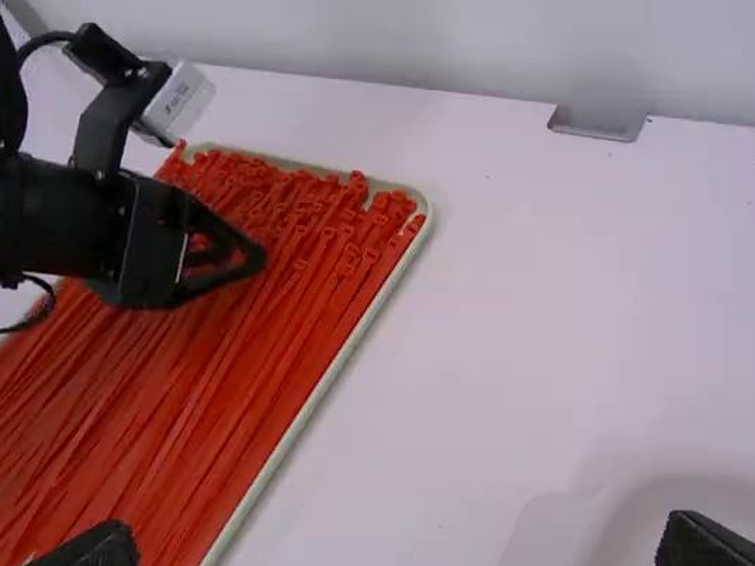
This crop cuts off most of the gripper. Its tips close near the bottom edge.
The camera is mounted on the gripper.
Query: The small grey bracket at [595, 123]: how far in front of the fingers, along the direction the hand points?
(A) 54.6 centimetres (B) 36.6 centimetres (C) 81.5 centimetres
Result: (B) 36.6 centimetres
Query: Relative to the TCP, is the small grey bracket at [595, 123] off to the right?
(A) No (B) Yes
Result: (B) Yes
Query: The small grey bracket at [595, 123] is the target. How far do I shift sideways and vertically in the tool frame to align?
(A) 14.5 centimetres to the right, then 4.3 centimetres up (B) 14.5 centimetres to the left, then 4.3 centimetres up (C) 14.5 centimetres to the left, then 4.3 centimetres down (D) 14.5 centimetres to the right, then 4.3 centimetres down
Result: (A) 14.5 centimetres to the right, then 4.3 centimetres up
